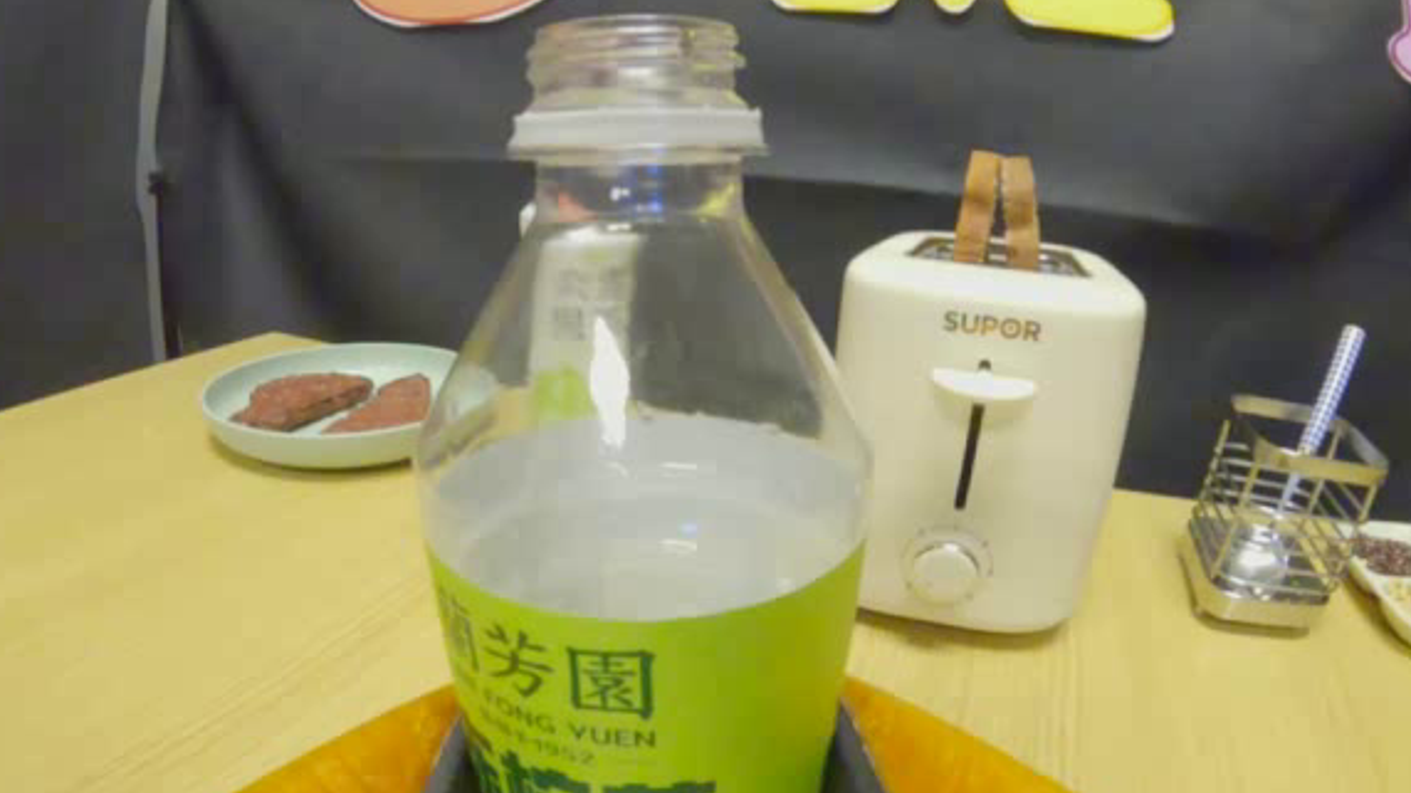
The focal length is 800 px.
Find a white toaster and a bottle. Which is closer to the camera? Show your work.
White toaster: pixel (984, 352), depth ≈ 26.4 cm
Bottle: pixel (643, 450), depth ≈ 9.4 cm
Comparison: 9.4 < 26.4
Closer to the camera: bottle
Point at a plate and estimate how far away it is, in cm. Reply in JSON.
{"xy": [302, 450], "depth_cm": 41.3}
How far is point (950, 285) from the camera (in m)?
0.27
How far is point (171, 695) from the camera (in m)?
0.23
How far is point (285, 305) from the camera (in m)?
0.77
